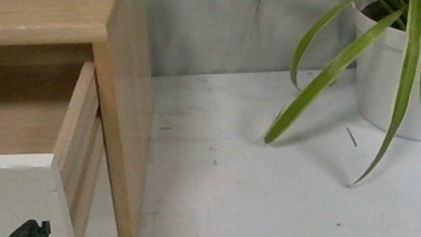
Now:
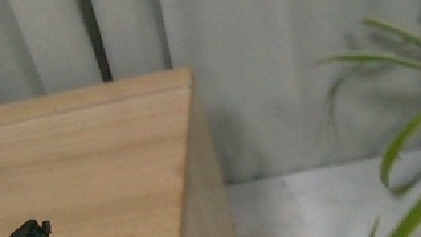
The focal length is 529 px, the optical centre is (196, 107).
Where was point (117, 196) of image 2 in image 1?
out of view
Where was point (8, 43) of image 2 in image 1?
out of view
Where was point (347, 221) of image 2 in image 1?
[255, 111]
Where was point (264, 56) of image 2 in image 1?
out of view
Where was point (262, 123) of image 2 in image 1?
[193, 16]
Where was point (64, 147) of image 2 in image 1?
out of view
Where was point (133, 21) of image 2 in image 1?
out of view
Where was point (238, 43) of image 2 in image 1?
out of view
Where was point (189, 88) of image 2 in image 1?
out of view
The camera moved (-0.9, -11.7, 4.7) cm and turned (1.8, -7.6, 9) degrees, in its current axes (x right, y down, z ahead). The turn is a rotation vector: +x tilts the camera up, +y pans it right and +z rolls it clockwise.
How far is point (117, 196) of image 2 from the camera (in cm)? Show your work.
In image 1: out of view, so can't triangulate
Estimated depth: about 34.8 cm
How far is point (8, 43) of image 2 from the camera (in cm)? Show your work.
In image 1: out of view, so can't triangulate
Estimated depth: about 55.7 cm
